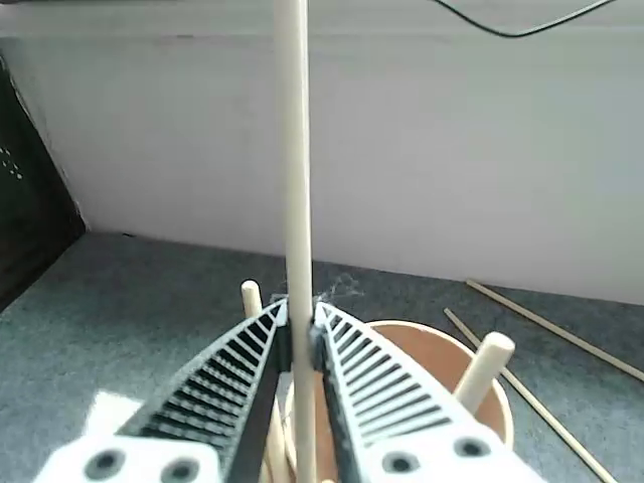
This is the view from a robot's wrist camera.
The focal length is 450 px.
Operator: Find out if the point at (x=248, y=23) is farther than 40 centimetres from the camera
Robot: no
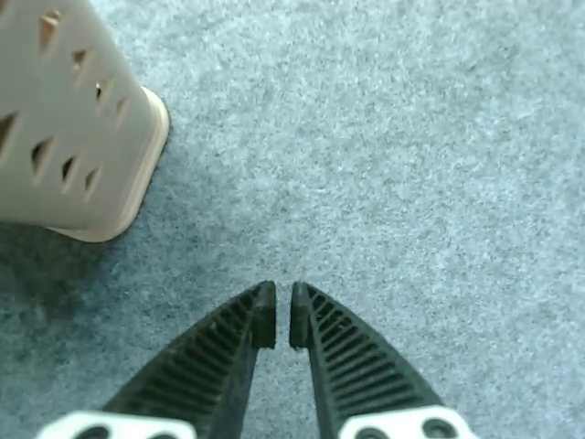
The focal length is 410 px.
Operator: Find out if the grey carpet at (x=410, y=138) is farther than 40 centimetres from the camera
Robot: no
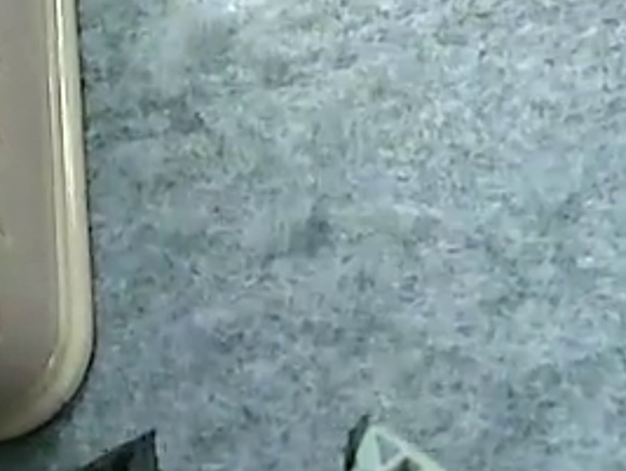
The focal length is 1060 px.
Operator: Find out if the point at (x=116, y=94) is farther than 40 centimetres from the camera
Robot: no
